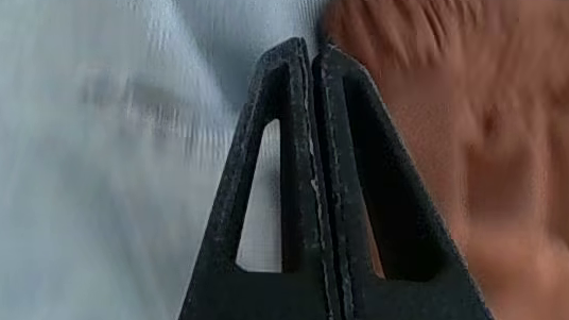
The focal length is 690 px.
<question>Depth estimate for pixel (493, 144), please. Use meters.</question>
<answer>Approx. 0.221 meters</answer>
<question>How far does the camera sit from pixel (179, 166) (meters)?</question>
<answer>Approx. 0.187 meters</answer>
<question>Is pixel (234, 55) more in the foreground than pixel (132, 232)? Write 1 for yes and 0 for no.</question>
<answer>1</answer>
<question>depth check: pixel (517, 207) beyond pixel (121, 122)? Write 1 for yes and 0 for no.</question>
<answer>1</answer>
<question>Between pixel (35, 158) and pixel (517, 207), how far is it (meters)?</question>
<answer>Approx. 0.150 meters</answer>
